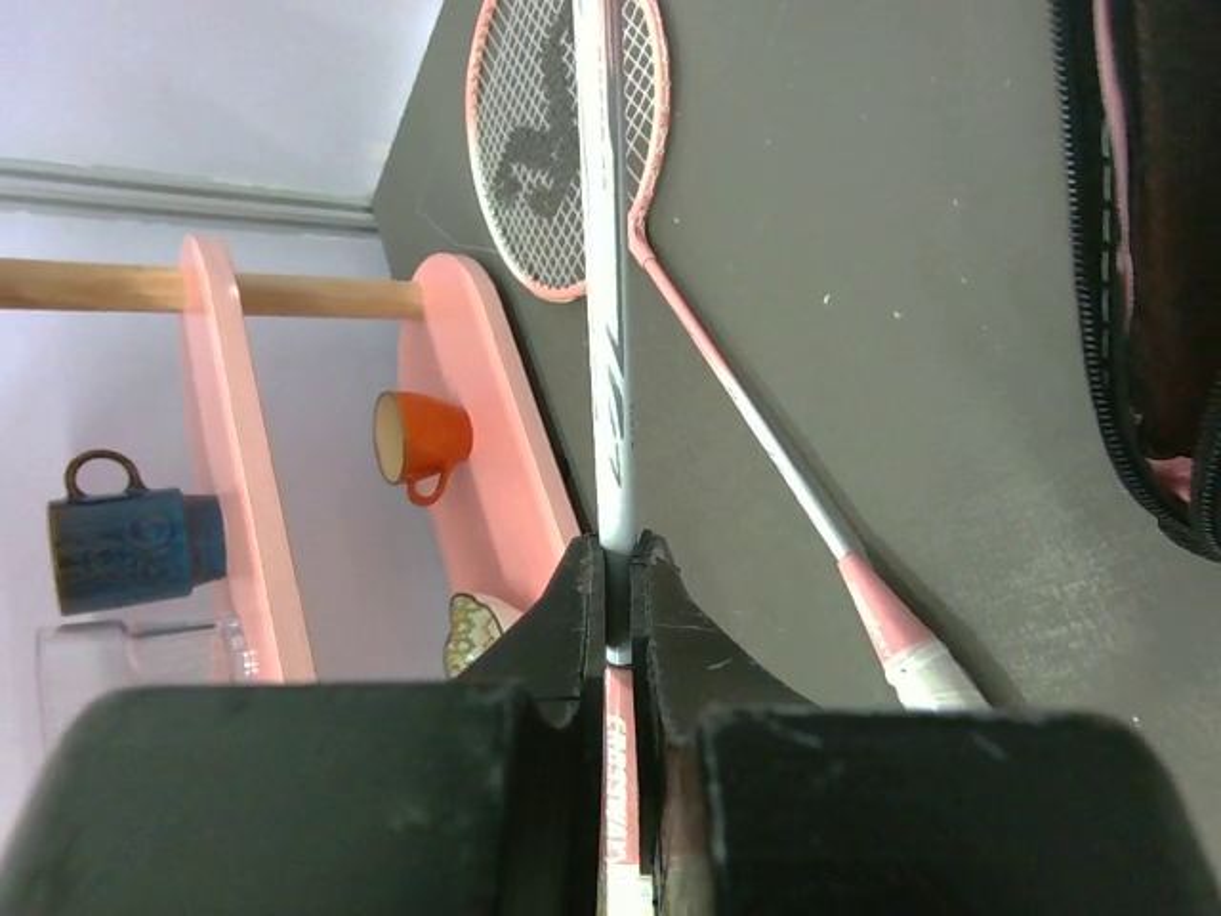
If you stuck a marker halfway between the orange cup and the blue mug, which side of the marker would the blue mug be on, left or right?
A. left B. right
A
Suppose two grippers wait at opposite side edges of the image. Which one, left or right, has the shorter reach to the blue mug?
A. left B. right
A
Listing them left to right as the camera sees them, which should I name first, the orange cup or the black zip at (1088, 153)?
A. the black zip B. the orange cup
B
If a sonar at the camera pinged, whose echo would come back last, the black zip at (1088, 153) or the blue mug?
A. the black zip B. the blue mug
B
If arms enter from the left and right edges of the photo and the nearer arm always does the grasp, should the right arm take the black zip at (1088, 153)?
A. no B. yes
B
Suppose scene points in front of the lens get negative z values. Which object's z is the minimum of the two, the blue mug or the black zip at (1088, 153)?
A. the blue mug B. the black zip
A
